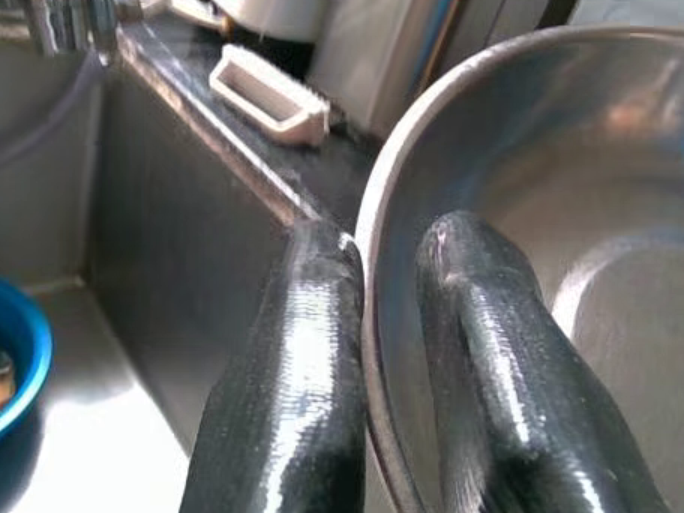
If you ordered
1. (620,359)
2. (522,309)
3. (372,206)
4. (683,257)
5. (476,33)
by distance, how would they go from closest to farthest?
(522,309) < (372,206) < (620,359) < (683,257) < (476,33)

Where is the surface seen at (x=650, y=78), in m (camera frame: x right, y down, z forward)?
(0.090, -0.052, 0.168)

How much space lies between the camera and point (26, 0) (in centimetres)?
22.5

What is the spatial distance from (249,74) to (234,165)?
0.068 m

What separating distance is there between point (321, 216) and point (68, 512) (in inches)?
9.59

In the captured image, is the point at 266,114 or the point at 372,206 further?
the point at 266,114

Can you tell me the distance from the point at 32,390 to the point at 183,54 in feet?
0.750

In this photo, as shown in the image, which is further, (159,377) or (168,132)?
(159,377)

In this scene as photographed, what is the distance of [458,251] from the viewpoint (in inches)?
3.29

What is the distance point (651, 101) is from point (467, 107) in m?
0.070

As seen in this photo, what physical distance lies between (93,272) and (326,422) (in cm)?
46.2

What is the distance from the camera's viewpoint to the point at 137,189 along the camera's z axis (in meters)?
0.393

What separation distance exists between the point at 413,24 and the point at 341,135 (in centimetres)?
7.6

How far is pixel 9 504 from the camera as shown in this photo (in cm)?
35.4

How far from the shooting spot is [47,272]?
1.579ft

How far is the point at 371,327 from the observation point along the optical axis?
0.275 feet

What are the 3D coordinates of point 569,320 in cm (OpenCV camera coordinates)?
(5.8, 1.6, 15.1)

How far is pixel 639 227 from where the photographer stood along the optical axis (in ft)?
0.561

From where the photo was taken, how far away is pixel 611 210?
171mm

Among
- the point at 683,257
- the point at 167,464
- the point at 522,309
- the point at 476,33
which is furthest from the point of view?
the point at 167,464

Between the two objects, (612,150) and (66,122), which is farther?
(66,122)

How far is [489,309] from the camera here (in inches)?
2.75

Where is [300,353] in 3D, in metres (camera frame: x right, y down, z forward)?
(-0.004, 0.010, 0.064)
